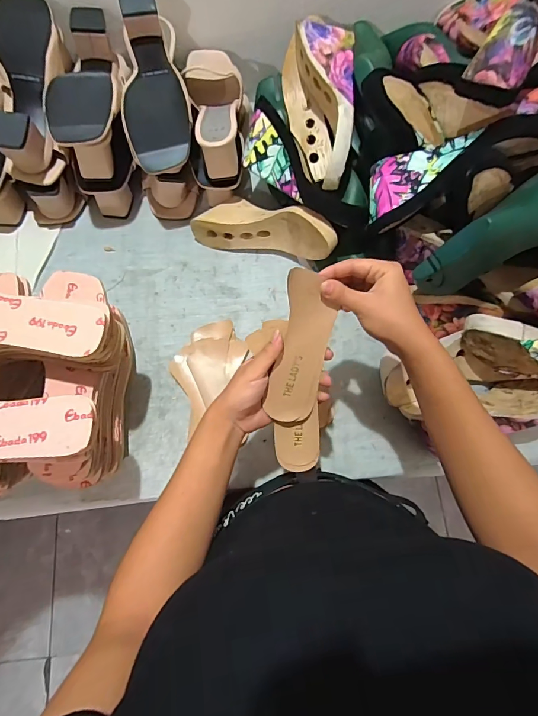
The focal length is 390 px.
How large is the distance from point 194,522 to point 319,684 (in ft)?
0.732

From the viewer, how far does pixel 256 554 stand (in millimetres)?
237

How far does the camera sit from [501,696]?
14.8cm

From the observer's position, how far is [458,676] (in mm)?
156

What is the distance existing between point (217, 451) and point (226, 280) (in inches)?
12.85

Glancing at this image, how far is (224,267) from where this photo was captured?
2.067 feet

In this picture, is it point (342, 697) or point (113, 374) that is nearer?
point (342, 697)

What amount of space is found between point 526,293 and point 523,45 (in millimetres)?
256

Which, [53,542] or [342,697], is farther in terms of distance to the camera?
[53,542]

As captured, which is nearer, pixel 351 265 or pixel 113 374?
pixel 351 265

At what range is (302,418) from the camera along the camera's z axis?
16.16 inches

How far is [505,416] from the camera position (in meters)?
0.488

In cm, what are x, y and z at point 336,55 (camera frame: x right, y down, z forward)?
(9.5, -42.2, 53.9)

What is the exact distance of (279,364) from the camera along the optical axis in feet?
1.307

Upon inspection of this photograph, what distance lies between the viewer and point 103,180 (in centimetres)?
58.1

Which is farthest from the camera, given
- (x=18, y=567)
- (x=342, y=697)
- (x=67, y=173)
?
(x=18, y=567)

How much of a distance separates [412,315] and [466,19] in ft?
1.815

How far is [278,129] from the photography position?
545mm

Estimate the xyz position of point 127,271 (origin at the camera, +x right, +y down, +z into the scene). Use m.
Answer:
(-0.228, -0.139, 0.625)

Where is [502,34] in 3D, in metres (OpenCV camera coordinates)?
(0.235, -0.327, 0.390)

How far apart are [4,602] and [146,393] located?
1.091 meters

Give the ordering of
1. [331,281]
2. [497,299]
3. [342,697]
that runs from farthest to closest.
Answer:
1. [497,299]
2. [331,281]
3. [342,697]

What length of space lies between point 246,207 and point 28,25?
1.233ft
